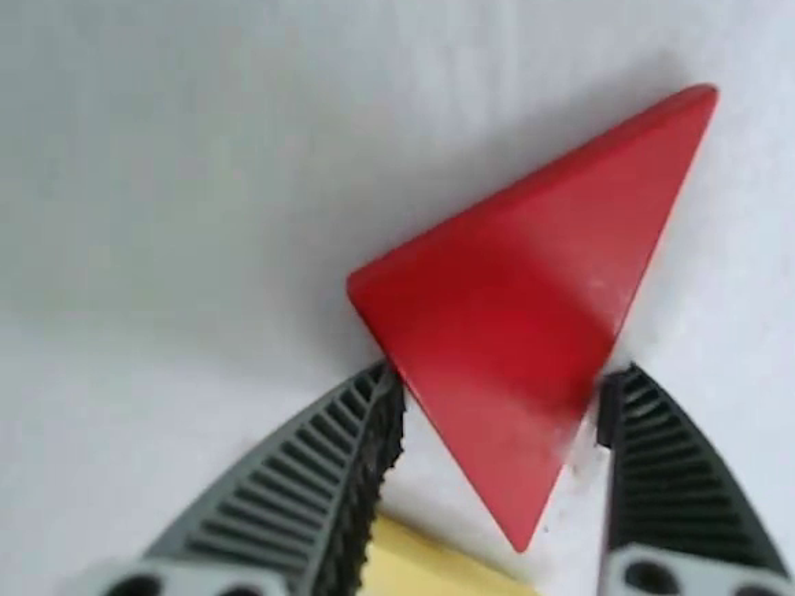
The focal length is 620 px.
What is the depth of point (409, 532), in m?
0.149
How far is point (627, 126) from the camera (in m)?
0.110
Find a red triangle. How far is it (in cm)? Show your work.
Location: (498, 311)
Opposite edges: (422, 236), (623, 321)
Apparent size = sqrt((623 - 422)^2 + (321 - 236)^2) = 218 px
True size ≈ 4.2 cm
Depth = focal length * true size / apparent size = 620 * 4.2 / 218 = 11.9 cm
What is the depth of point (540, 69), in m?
0.106
